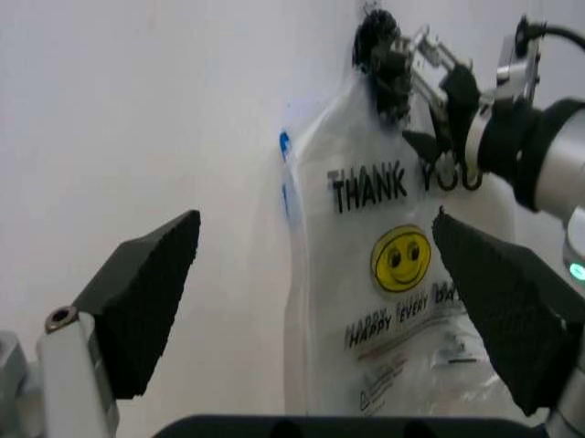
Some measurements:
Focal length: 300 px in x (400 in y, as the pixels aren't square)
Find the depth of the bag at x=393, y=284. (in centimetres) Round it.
40 centimetres.
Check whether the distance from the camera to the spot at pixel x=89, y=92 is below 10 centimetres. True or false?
False.
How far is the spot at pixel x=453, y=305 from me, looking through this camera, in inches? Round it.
17 inches.
